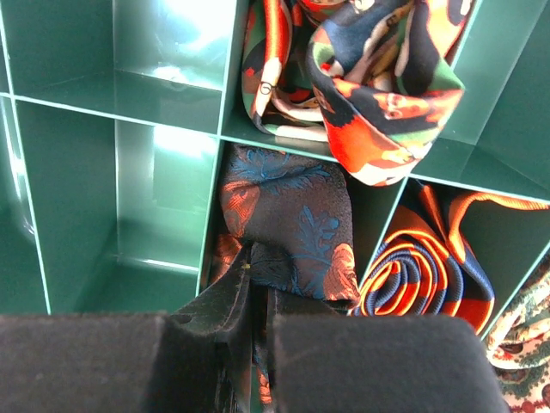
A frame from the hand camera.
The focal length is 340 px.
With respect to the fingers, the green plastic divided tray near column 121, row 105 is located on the left.
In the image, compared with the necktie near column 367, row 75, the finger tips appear lower.
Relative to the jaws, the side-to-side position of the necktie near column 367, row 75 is 1.3 inches to the right.
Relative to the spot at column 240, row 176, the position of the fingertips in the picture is lower.
